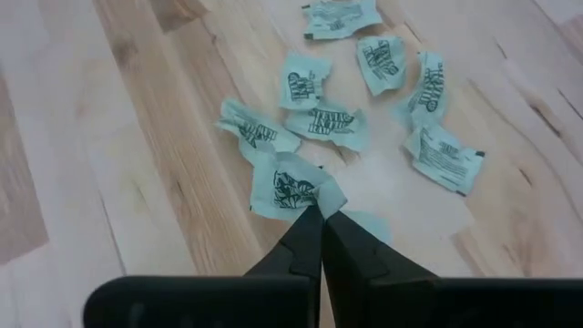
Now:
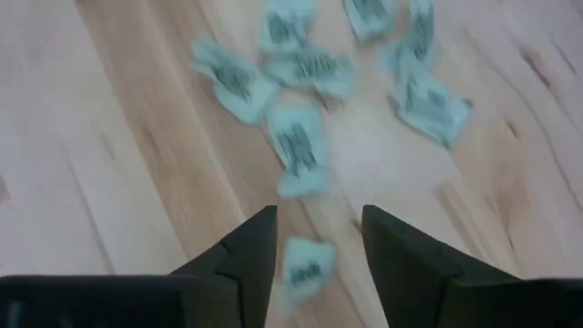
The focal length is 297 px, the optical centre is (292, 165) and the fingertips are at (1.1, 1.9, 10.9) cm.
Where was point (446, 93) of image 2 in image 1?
[458, 143]
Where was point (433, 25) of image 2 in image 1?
[442, 81]
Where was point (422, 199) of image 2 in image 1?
[436, 244]
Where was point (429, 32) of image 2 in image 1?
[439, 87]
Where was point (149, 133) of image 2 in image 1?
[179, 186]
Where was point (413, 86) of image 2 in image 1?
[425, 137]
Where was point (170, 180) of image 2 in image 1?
[197, 228]
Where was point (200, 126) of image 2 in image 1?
[226, 179]
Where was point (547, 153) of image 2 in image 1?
[563, 200]
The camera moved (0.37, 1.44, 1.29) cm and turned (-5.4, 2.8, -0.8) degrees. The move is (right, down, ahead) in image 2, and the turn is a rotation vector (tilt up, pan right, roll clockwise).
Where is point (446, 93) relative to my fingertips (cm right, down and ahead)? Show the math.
In image 1: (458, 143)
Lens distortion: small
Without the rotation = (458, 143) rotated by (5.4, -2.8, 0.8) degrees = (442, 118)
Disparity in y = 118 - 93 = 25 px
Pixels from centre = 118 - 165 = -47 px
Depth = (focal length * move down - pixels from centre * move ahead) / disparity = (297 * 1.44 - (-47) * 1.29) / 25 = (427.68 - (-60.63)) / 25 = 488.31 / 25 = 19.5 cm
Right of the camera = (x - centre x) * depth / focal length = (446 - 292) * 19.5 / 297 = 10.1 cm
Down from the camera = (y - centre y) * depth / focal length = (93 - 165) * 19.5 / 297 = -4.7 cm
Offset = (right, down, depth) - fingertips = (10.1, -4.7, 19.5) - (1.1, 1.9, 10.9) = (9.0, -6.6, 8.6) cm
Between the fingers? no
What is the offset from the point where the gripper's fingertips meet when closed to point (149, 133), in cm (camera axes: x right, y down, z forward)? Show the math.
In image 1: (179, 186)
Lens distortion: small
Without the rotation = (179, 186) rotated by (5.4, -2.8, 0.8) degrees = (162, 156)
Disparity in y = 156 - 133 = 23 px
Pixels from centre = 156 - 165 = -9 px
Depth = (focal length * move down - pixels from centre * move ahead) / disparity = (297 * 1.44 - (-9) * 1.29) / 23 = (427.68 - (-11.61)) / 23 = 439.29 / 23 = 19.1 cm
Right of the camera = (x - centre x) * depth / focal length = (149 - 292) * 19.1 / 297 = -9.2 cm
Down from the camera = (y - centre y) * depth / focal length = (133 - 165) * 19.1 / 297 = -2.1 cm
Offset = (right, down, depth) - fingertips = (-9.2, -2.1, 19.1) - (1.1, 1.9, 10.9) = (-10.3, -4.0, 8.2) cm
Between the fingers? no
